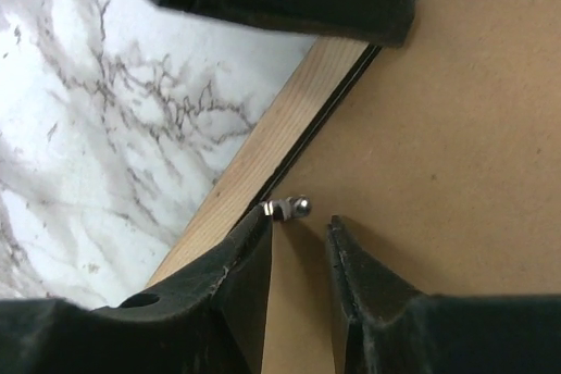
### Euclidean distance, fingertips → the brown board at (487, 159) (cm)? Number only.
6.7

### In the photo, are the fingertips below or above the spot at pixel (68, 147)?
below

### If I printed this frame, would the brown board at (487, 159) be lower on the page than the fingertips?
no

